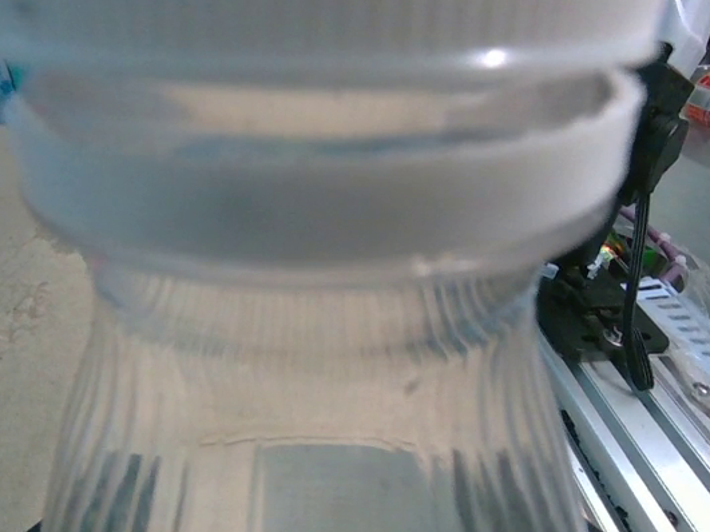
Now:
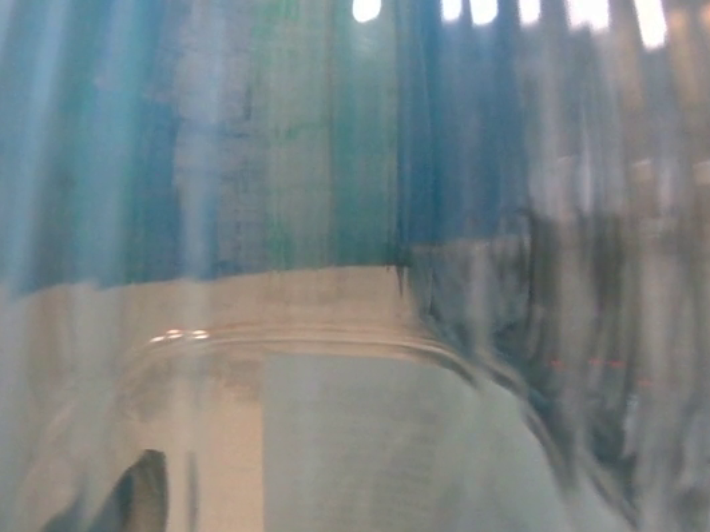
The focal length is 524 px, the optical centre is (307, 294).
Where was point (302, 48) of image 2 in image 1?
out of view
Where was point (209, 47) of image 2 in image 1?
out of view
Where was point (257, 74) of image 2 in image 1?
out of view
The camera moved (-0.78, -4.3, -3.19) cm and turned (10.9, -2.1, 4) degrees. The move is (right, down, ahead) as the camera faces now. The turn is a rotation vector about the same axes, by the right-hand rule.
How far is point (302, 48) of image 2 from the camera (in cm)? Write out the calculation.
Match in image 1: out of view, so can't triangulate
Depth by eye ≈ 55.3 cm
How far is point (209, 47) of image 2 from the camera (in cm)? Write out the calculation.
Match in image 1: out of view, so can't triangulate
Depth by eye ≈ 54.0 cm
